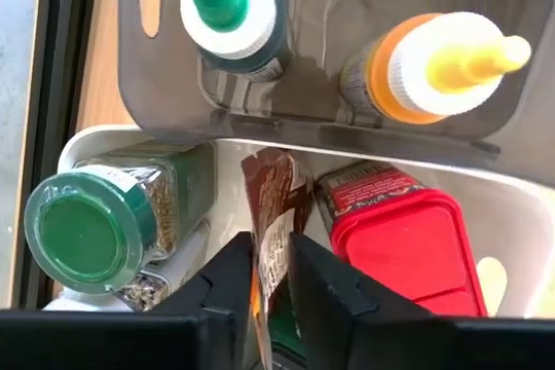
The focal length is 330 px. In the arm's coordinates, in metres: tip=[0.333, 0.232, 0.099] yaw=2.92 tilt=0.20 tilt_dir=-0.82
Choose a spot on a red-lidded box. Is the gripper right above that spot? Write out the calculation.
Red-lidded box: at (399, 242)
Going straight down, the gripper lands at: (281, 181)
Gap right in the picture ≈ 0.046 m
Gap up in the picture ≈ -0.003 m
Picture right, in the arm's axes = (cos(yaw), sin(yaw)) = (cos(2.92), sin(2.92)) = (-0.976, 0.220)
Picture up, in the arm's axes = (-sin(yaw), cos(yaw)) = (-0.220, -0.976)
Move = gap right × picture right + gap up × picture up = 0.046 × (-0.976, 0.220) + (-0.003) × (-0.220, -0.976) = (-0.044, 0.013) m
New position = tip + move = (0.333, 0.232) + (-0.044, 0.013) = (0.289, 0.245) m
Length of the move = √((-0.044)² + 0.013²) = 0.046 m
Lined up (within 0.02 m)? 0.046 ≥ 0.02, so no
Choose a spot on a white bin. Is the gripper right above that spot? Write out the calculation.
White bin: at (512, 222)
Going straight down, the gripper lands at: (281, 181)
Gap right in the picture ≈ 0.096 m
Gap up in the picture ≈ -0.001 m
Picture right, in the arm's axes = (cos(yaw), sin(yaw)) = (cos(2.92), sin(2.92)) = (-0.976, 0.220)
Picture up, in the arm's axes = (-sin(yaw), cos(yaw)) = (-0.220, -0.976)
Move = gap right × picture right + gap up × picture up = 0.096 × (-0.976, 0.220) + (-0.001) × (-0.220, -0.976) = (-0.093, 0.022) m
New position = tip + move = (0.333, 0.232) + (-0.093, 0.022) = (0.240, 0.254) m
Length of the move = √((-0.093)² + 0.022²) = 0.096 m
Lined up (within 0.02 m)? 0.096 ≥ 0.02, so no
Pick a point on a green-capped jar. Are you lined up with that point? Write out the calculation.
Green-capped jar: at (96, 231)
Going straight down, the gripper lands at: (281, 181)
Gap right in the picture ≈ -0.056 m
Gap up in the picture ≈ 0.006 m (measured in the arm's xy plane; from this camera angle, the point appears below the landing spot)
Picture right, in the arm's axes = (cos(yaw), sin(yaw)) = (cos(2.92), sin(2.92)) = (-0.976, 0.220)
Picture up, in the arm's axes = (-sin(yaw), cos(yaw)) = (-0.220, -0.976)
Move = gap right × picture right + gap up × picture up = -0.056 × (-0.976, 0.220) + 0.006 × (-0.220, -0.976) = (0.053, -0.018) m
New position = tip + move = (0.333, 0.232) + (0.053, -0.018) = (0.386, 0.214) m
Length of the move = √(0.053² + (-0.018)²) = 0.056 m
Lined up (within 0.02 m)? 0.056 ≥ 0.02, so no
